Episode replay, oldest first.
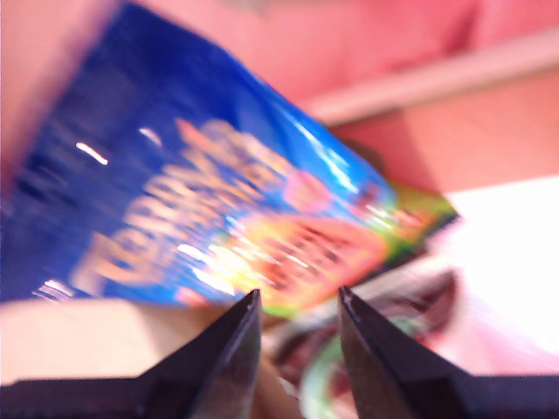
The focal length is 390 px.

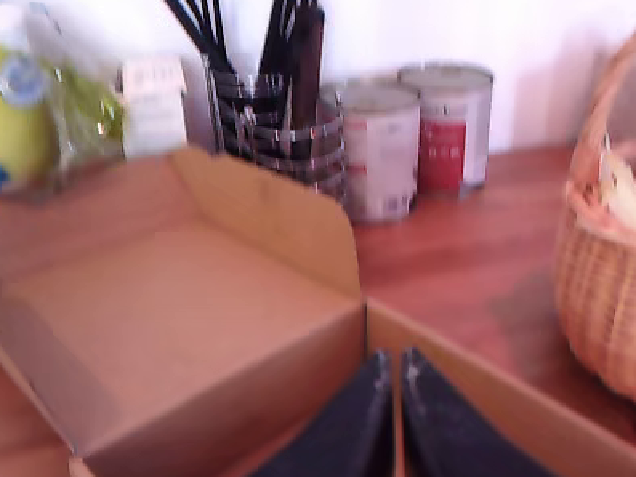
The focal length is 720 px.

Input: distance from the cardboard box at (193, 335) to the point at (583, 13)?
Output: 23.1 inches
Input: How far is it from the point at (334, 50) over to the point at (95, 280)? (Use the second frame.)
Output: 13.3 inches
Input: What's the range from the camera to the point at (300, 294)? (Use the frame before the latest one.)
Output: 7.2 inches
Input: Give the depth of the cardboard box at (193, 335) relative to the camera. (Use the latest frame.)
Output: 18.0 inches
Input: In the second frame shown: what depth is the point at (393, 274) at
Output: 24.2 inches
